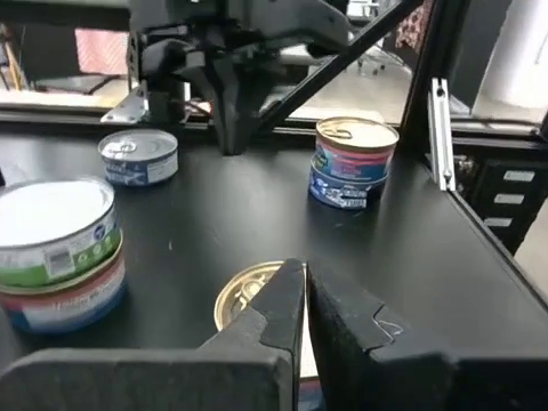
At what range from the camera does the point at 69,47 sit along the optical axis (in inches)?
127.73

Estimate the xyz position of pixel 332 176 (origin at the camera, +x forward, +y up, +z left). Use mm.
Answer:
(381, 30, -60)

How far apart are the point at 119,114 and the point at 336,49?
15.13 inches

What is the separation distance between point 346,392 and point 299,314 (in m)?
0.017

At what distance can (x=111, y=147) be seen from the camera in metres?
0.411

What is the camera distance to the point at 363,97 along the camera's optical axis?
3446 millimetres

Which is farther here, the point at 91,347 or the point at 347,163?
the point at 347,163

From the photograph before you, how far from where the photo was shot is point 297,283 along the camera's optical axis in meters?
0.085

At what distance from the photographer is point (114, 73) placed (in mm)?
3547

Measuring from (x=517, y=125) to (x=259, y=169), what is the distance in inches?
18.47

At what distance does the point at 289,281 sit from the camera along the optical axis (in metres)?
0.087

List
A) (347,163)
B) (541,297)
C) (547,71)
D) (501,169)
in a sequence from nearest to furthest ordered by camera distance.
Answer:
(541,297) < (347,163) < (501,169) < (547,71)

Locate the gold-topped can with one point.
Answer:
[244, 290]

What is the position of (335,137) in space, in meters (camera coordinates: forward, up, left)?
(0.381, 0.070, -0.063)

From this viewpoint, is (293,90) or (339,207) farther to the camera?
(293,90)

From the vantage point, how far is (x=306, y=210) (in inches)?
15.19

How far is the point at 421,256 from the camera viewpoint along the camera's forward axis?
33.6 cm

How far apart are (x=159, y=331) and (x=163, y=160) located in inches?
8.33
